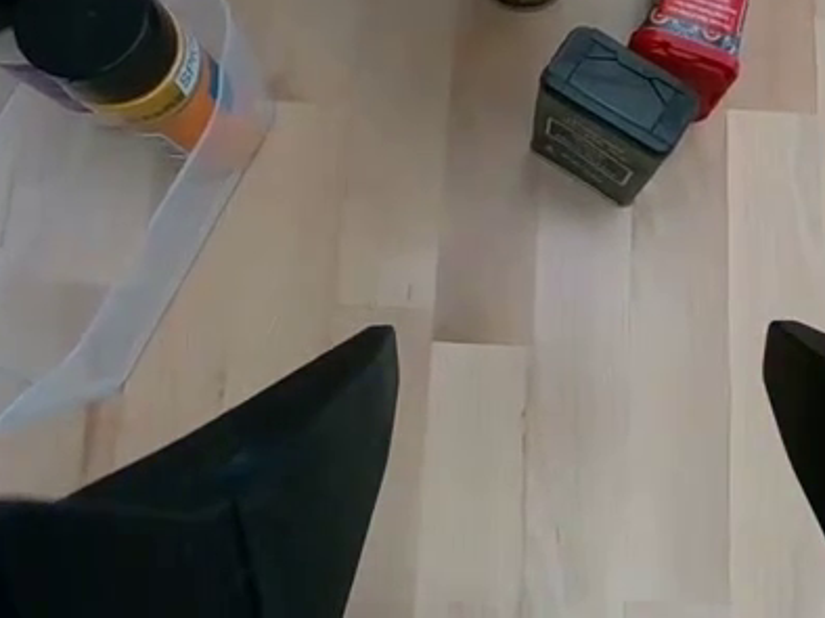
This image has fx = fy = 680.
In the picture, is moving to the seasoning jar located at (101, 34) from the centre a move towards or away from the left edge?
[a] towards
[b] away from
[a] towards
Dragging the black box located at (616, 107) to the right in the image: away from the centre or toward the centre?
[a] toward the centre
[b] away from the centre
[b] away from the centre
